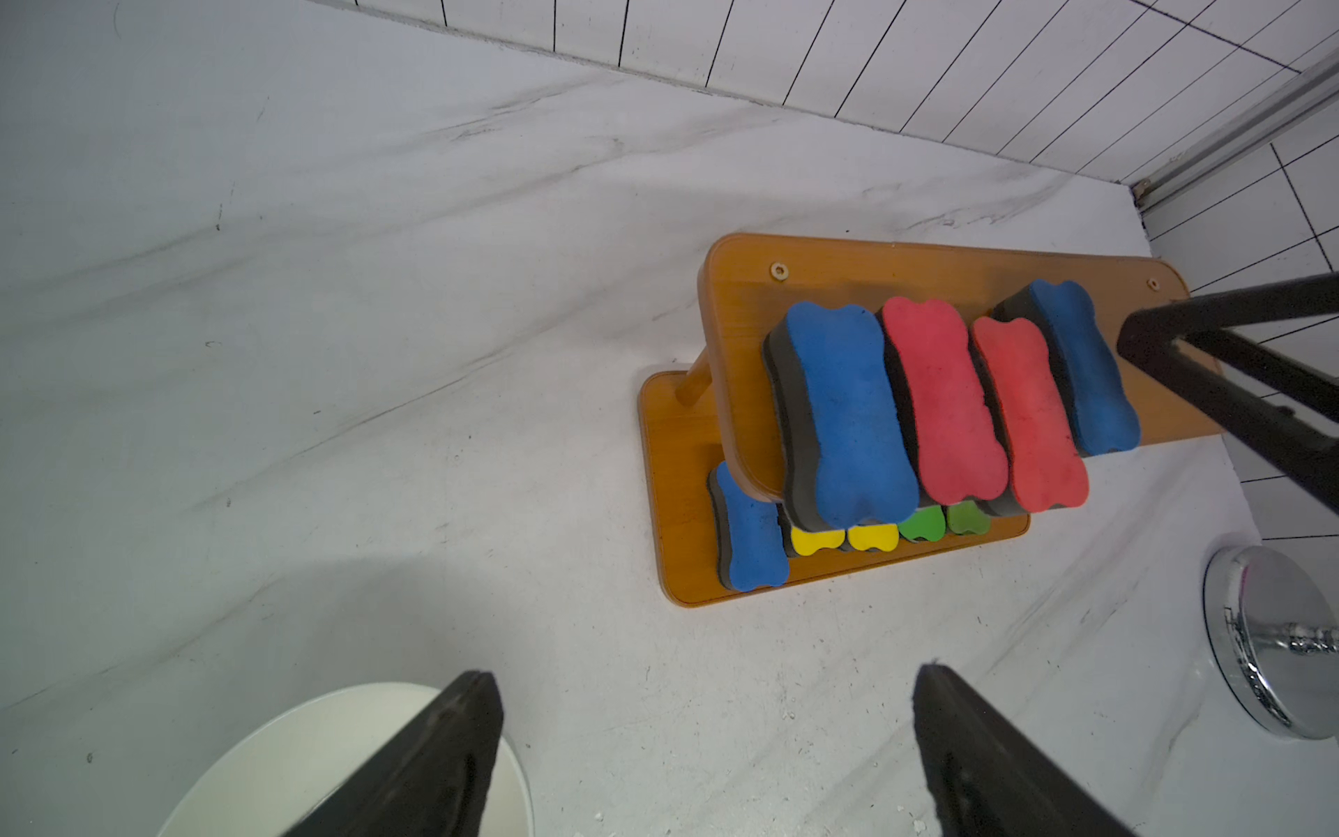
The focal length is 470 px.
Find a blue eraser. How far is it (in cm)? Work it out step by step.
Pixel: (853, 483)
Endpoints: (826, 309), (855, 525)
Apparent size = √((855 − 826)² + (525 − 309)²) = 218 px
Actual size ≈ 6.6 cm
Depth = focal length × actual size ÷ apparent size = 470 × 6.6 ÷ 218 = 14.2 cm
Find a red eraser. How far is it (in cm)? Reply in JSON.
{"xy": [1048, 475], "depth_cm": 16.8}
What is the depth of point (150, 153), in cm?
25.5
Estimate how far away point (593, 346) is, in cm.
30.3
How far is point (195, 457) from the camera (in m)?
0.226
